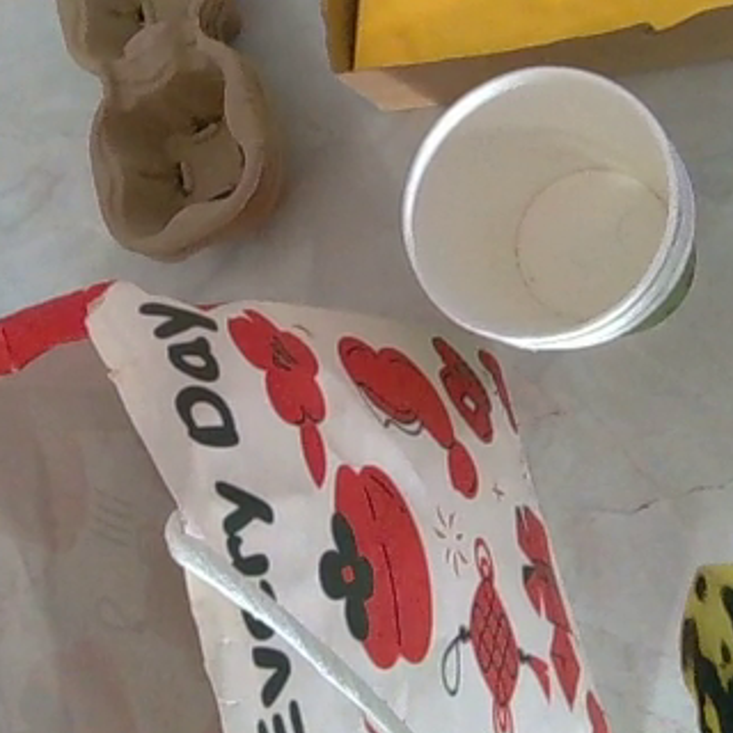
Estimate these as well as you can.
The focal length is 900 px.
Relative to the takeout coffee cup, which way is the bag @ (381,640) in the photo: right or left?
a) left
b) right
a) left

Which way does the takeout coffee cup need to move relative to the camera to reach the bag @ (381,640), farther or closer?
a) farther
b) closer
b) closer

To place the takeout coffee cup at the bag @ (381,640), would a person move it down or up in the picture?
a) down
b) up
a) down

